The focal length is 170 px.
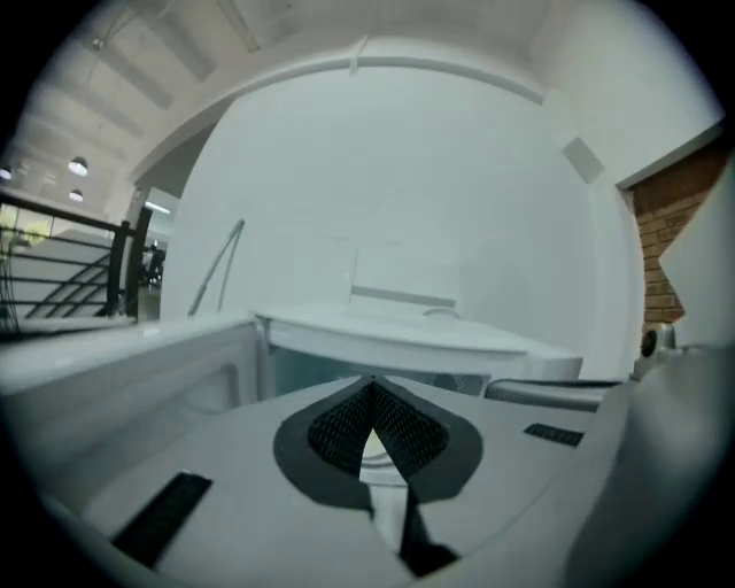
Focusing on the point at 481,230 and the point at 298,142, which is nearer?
the point at 481,230

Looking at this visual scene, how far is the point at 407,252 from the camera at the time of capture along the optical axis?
20.83 inches

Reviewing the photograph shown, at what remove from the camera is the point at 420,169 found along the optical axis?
1.762 feet

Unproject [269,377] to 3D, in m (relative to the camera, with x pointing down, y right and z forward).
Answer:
(0.112, -0.132, 0.197)

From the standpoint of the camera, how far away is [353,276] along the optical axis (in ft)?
1.685

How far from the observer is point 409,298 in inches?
19.21

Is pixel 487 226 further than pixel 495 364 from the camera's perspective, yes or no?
Yes

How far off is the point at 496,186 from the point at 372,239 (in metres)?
0.517

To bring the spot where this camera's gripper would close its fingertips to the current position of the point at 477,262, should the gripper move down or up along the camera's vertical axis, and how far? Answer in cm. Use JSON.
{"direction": "up", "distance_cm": 15.1}

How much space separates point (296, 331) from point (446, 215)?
563mm

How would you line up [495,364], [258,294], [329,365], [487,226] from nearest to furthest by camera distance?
[495,364] < [329,365] < [487,226] < [258,294]

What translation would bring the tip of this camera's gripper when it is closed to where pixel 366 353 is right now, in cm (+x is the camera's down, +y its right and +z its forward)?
(1.1, -1.0, 6.7)

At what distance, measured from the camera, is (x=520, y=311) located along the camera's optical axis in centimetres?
47.5

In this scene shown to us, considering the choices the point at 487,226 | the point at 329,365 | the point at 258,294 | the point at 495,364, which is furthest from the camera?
the point at 258,294

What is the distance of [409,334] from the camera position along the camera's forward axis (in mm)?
186

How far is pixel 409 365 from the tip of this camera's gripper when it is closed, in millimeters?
79

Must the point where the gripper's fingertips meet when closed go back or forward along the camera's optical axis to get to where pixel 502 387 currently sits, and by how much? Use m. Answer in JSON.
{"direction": "back", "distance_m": 0.026}

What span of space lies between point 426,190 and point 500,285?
1.329ft

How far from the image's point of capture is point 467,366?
170mm

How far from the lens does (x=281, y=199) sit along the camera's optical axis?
59.6 centimetres

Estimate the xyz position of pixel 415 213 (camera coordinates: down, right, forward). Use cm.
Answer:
(-26.3, 15.2, 53.3)

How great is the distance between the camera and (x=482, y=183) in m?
0.508

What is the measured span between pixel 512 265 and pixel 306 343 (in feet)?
2.131

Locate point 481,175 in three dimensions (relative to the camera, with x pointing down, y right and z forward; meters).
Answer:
(-0.442, 0.422, 0.509)

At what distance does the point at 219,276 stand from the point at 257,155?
0.609m

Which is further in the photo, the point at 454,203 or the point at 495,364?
the point at 454,203

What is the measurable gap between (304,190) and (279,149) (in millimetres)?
318
